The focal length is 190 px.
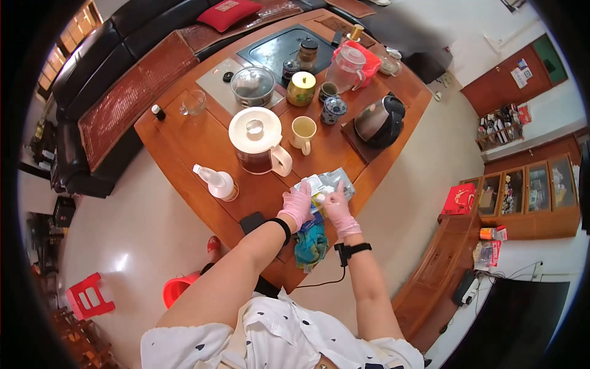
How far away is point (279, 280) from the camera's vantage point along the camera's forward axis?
599 mm

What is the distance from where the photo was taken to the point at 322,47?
0.810m

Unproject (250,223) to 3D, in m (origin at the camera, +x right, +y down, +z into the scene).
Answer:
(-0.181, 0.117, 0.591)

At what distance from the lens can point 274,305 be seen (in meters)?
0.248

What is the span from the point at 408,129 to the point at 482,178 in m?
1.519

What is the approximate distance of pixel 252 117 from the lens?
1.455 ft

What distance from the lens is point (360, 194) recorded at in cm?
68.9

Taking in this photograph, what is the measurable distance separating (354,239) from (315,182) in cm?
24.0

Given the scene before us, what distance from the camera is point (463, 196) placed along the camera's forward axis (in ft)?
4.465

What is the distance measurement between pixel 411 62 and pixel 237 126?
198.1 centimetres

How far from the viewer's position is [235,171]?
2.049 feet

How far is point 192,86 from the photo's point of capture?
2.035 feet

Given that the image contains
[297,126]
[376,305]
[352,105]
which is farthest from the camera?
[352,105]

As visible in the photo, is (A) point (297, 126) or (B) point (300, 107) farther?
(B) point (300, 107)

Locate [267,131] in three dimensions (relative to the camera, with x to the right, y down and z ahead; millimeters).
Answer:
(-95, -139, 447)

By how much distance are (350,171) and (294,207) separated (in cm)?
29.7

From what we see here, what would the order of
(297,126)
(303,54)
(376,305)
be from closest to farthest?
(376,305)
(297,126)
(303,54)

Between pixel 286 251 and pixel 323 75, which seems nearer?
pixel 286 251

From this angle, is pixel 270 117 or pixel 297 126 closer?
pixel 270 117

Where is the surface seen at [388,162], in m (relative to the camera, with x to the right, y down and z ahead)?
(0.343, -0.105, 0.739)

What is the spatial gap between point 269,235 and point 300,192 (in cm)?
22.2

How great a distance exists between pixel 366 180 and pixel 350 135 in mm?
192

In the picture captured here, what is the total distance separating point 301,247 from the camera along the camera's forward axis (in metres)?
0.562
